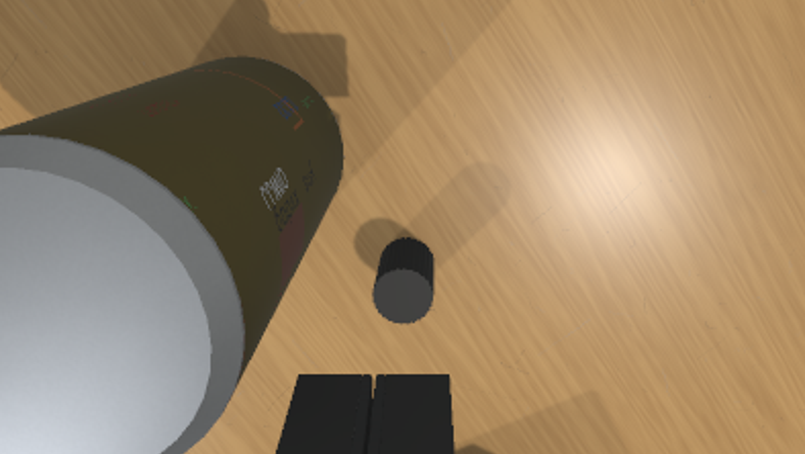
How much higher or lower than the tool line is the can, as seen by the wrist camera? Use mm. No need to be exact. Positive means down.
-44
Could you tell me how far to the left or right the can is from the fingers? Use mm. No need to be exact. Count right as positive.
-40
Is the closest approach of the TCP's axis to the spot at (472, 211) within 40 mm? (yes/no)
yes
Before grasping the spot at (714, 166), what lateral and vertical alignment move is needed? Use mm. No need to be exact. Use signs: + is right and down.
(111, -20)
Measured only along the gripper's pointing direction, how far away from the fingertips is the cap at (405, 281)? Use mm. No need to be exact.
74
